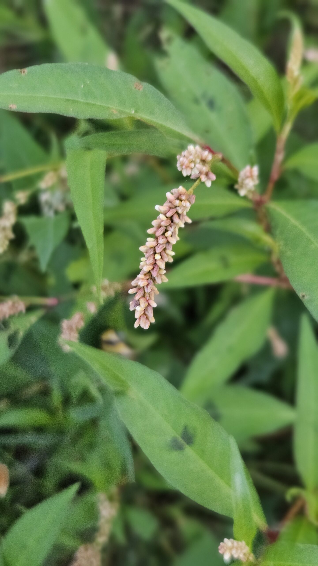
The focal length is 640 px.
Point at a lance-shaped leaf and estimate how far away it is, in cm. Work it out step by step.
Position in the image: (168, 429)
Edges: (73, 342), (260, 519)
Apparent size = sqrt((260 - 73)**2 + (519 - 342)**2) = 257 px
Real size ~ 6.2 cm
Depth = focal length * real size / apparent size = 640 * 6.2 / 257 = 15.4 cm
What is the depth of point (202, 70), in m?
0.209
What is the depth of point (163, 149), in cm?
15.3
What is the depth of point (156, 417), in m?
0.155
